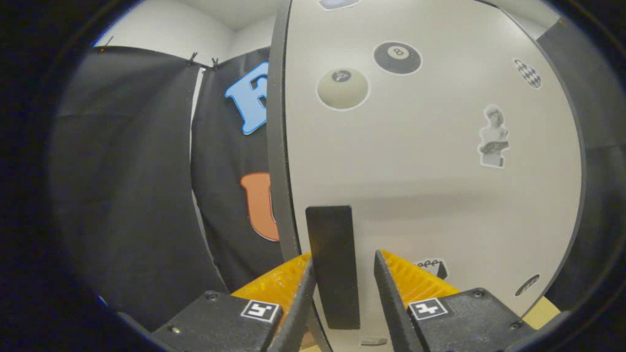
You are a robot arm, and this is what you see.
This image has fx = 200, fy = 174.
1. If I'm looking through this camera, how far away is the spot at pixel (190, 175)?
Around 93 centimetres.
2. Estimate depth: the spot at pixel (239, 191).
It's 89 centimetres away.
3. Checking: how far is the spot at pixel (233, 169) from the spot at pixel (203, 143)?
approx 27 centimetres
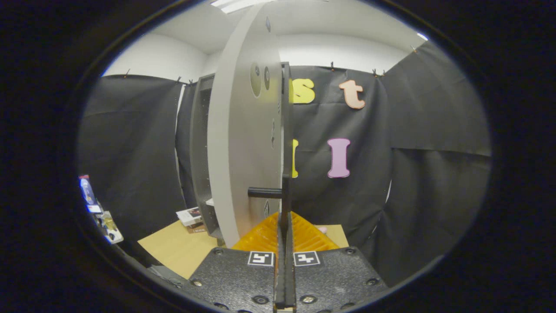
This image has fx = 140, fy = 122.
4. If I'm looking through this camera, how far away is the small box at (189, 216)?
Around 70 centimetres.
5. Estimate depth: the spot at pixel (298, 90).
It's 92 centimetres away.
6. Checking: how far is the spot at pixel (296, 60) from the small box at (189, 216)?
approx 160 centimetres
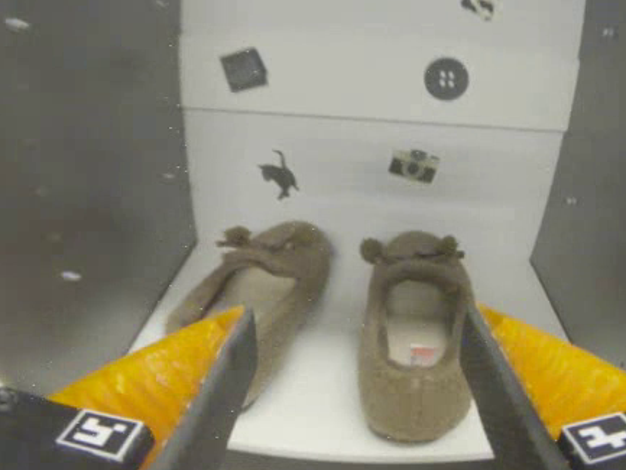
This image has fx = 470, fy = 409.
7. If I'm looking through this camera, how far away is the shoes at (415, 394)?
Around 23 centimetres.
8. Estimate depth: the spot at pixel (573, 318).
It's 33 centimetres away.
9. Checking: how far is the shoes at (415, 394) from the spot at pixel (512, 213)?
approx 26 centimetres
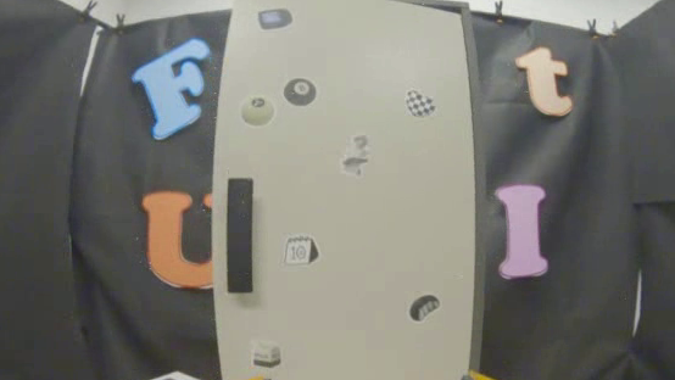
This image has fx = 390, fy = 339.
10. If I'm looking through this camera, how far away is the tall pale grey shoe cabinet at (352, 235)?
Around 46 centimetres.
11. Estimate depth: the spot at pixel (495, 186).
It's 106 centimetres away.
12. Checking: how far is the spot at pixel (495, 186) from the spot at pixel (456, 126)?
approx 63 centimetres
